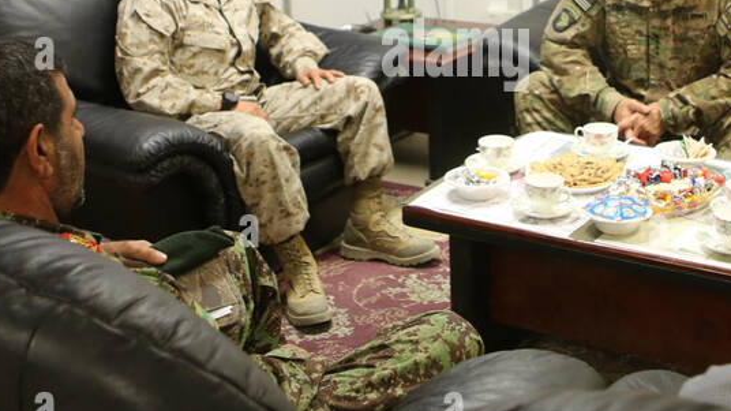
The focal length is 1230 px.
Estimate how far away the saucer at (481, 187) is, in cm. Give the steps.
Endpoints: (443, 183), (509, 188)
Actual size ≈ 15.2 cm
Size in pixels = √((509 − 443)² + (188 − 183)²) = 66 px
Depth = focal length × actual size ÷ size in pixels = 1230 × 15.2 ÷ 66 = 283.3 cm
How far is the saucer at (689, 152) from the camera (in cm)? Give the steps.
Endpoints: (656, 154), (716, 151)
Actual size ≈ 14.7 cm
Size in pixels = √((716 − 656)² + (154 − 151)²) = 60 px
Depth = focal length × actual size ÷ size in pixels = 1230 × 14.7 ÷ 60 = 301.4 cm
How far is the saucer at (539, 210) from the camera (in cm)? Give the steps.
Endpoints: (512, 208), (576, 210)
Actual size ≈ 13.9 cm
Size in pixels = √((576 − 512)² + (210 − 208)²) = 64 px
Depth = focal length × actual size ÷ size in pixels = 1230 × 13.9 ÷ 64 = 267.1 cm
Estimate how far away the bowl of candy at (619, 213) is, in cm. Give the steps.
Endpoints: (585, 208), (653, 212)
Actual size ≈ 14.4 cm
Size in pixels = √((653 − 585)² + (212 − 208)²) = 68 px
Depth = focal length × actual size ÷ size in pixels = 1230 × 14.4 ÷ 68 = 260.5 cm
